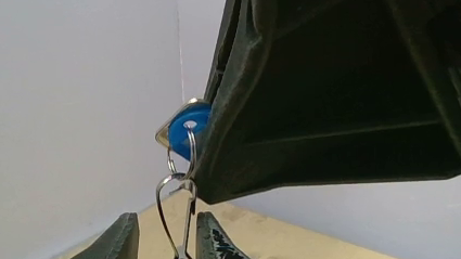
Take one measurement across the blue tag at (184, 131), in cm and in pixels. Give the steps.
Actual span ≈ 1.7 cm
Edge pixels: (175, 151), (198, 104)
Span in the image = √((198 - 175)² + (151 - 104)²) = 52 px
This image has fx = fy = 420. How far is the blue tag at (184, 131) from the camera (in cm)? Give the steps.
Depth = focal length · actual span / span in the image = 420 · 1.7 / 52 = 13.7 cm
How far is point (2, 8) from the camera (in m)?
0.590
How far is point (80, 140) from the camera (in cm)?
73.4
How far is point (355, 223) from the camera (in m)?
0.719
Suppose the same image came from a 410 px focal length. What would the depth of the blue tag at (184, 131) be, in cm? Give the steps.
Depth = focal length · actual span / span in the image = 410 · 1.7 / 52 = 13.4 cm
